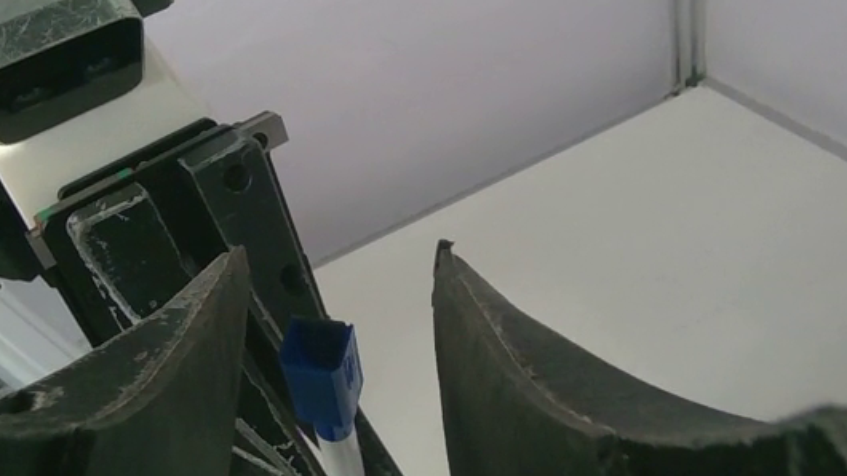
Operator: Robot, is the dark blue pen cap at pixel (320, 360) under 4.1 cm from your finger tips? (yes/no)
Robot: yes
